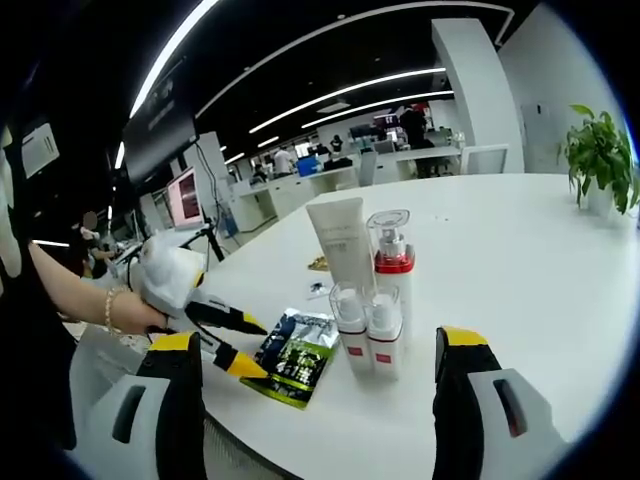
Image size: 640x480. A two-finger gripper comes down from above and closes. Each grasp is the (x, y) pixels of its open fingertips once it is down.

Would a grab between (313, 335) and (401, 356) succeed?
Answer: No

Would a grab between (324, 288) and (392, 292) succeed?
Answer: No

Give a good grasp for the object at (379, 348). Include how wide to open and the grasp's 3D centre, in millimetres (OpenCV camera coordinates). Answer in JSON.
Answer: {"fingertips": [[327, 313], [411, 322]], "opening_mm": 82, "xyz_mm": [45, 70, 179]}

